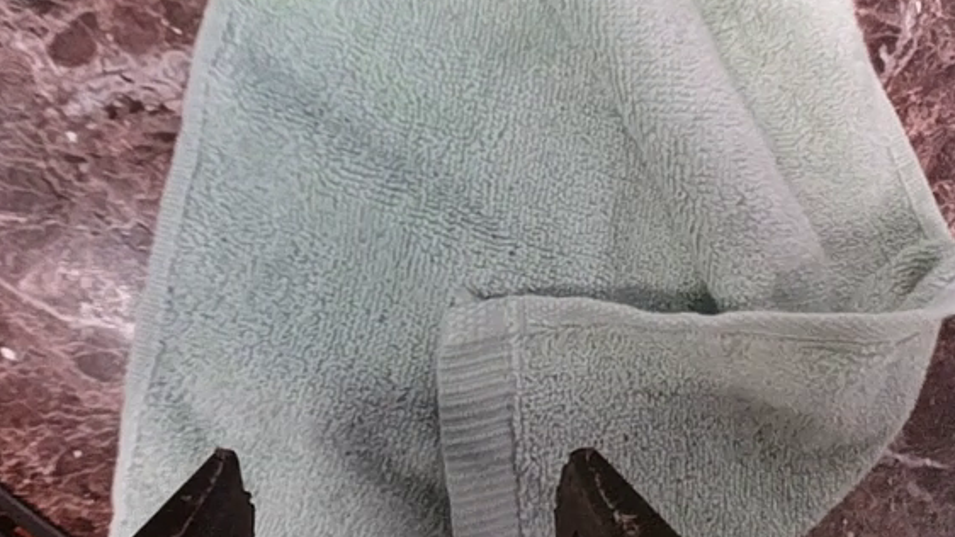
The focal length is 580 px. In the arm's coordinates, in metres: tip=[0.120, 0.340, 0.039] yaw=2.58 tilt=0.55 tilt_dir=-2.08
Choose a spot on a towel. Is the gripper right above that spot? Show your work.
Towel: pixel (544, 177)
Where the gripper would land: (409, 429)
Gap right in the picture ≈ 0.030 m
Gap up in the picture ≈ 0.058 m
Picture right, in the arm's axes = (cos(yaw), sin(yaw)) = (cos(2.58), sin(2.58)) = (-0.846, 0.533)
Picture up, in the arm's axes = (-sin(yaw), cos(yaw)) = (-0.533, -0.846)
Move = gap right · picture right + gap up · picture up = 0.030 · (-0.846, 0.533) + 0.058 · (-0.533, -0.846) = (-0.056, -0.033) m
Goal = tip + move = (0.120, 0.340) + (-0.056, -0.033) = (0.064, 0.307) m
Length of the move = √((-0.056)² + (-0.033)²) = 0.065 m
Lined up (within 0.02 m)? 0.065 ≥ 0.02, so no
